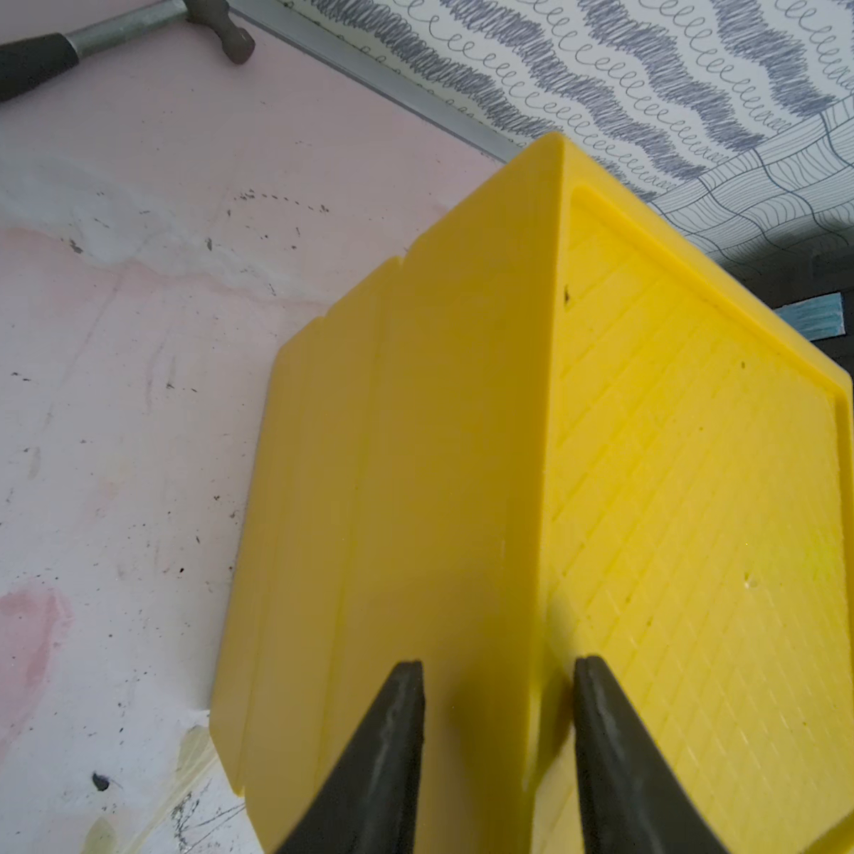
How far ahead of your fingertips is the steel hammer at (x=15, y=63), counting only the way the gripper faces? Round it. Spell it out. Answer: Nineteen centimetres
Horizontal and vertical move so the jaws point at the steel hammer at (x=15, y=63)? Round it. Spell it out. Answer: Left by twenty-two centimetres, up by twelve centimetres
